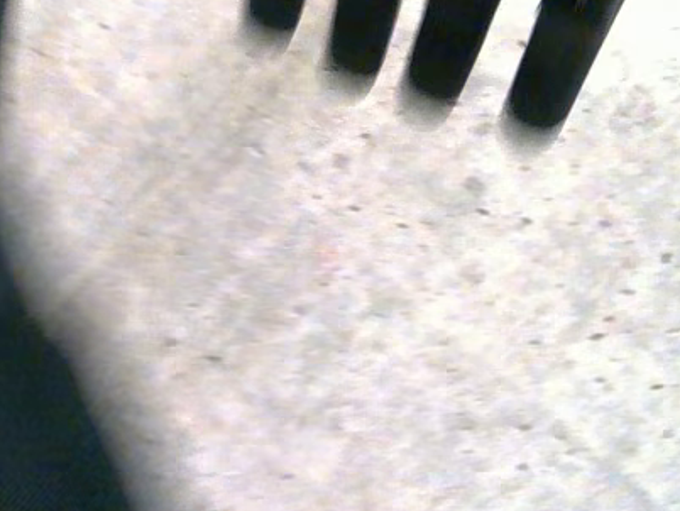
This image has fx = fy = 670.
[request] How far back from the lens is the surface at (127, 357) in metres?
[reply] About 0.518 m.
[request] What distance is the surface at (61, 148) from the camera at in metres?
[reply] About 0.556 m.
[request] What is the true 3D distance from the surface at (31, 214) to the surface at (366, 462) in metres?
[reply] About 0.342 m.
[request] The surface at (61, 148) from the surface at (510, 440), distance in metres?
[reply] About 0.428 m.
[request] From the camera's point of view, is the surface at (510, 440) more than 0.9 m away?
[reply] Nope.
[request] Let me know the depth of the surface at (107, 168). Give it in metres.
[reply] About 0.547 m.
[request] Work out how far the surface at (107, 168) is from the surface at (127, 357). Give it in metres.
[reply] About 0.160 m.
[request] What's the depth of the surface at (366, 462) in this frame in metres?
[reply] About 0.487 m.
